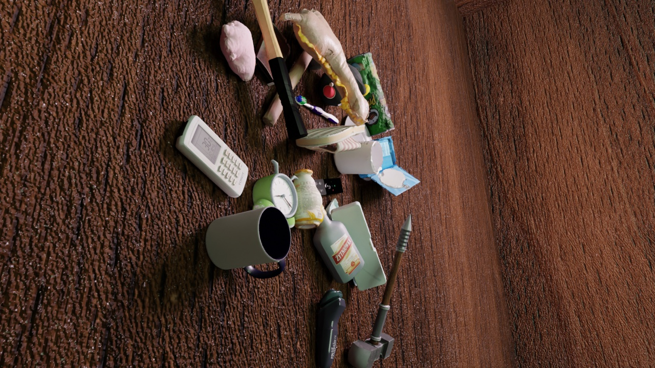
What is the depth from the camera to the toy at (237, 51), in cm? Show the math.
Opposite edges: (232, 21), (245, 81)
True size across the line of sight ≈ 10.5 cm
Size in pixels = √((245 - 232)² + (81 - 21)²) = 61 px
Focal length ≈ 470 px
Distance from the camera = focal length × true size / size in pixels = 470 × 10.5 / 61 = 80.9 cm
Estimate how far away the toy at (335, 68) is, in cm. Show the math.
Opposite edges: (287, 13), (365, 123)
True size across the line of sight ≈ 27.7 cm
Size in pixels = √((365 - 287)² + (123 - 13)²) = 135 px
Distance from the camera = focal length × true size / size in pixels = 470 × 27.7 / 135 = 96.4 cm
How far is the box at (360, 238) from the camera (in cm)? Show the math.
Opposite edges: (335, 198), (370, 288)
True size across the line of sight ≈ 21.0 cm
Size in pixels = √((370 - 335)² + (288 - 198)²) = 97 px
Distance from the camera = focal length × true size / size in pixels = 470 × 21.0 / 97 = 101.8 cm
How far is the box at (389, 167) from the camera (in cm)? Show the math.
Opposite edges: (375, 140), (408, 189)
True size across the line of sight ≈ 15.7 cm
Size in pixels = √((408 - 375)² + (189 - 140)²) = 59 px
Distance from the camera = focal length × true size / size in pixels = 470 × 15.7 / 59 = 125.1 cm
